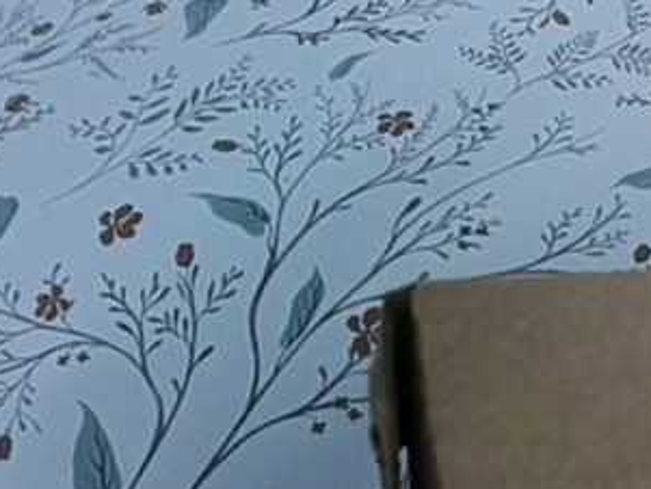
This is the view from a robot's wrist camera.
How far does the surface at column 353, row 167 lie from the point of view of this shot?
approximately 25.5 centimeters
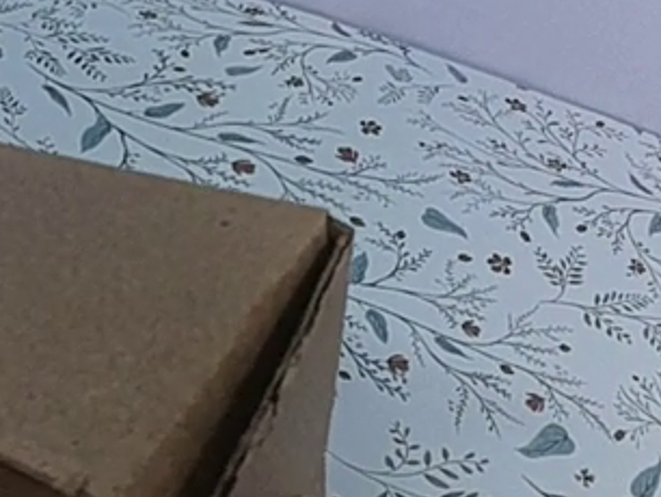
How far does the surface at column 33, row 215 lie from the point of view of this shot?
approximately 8.1 centimeters
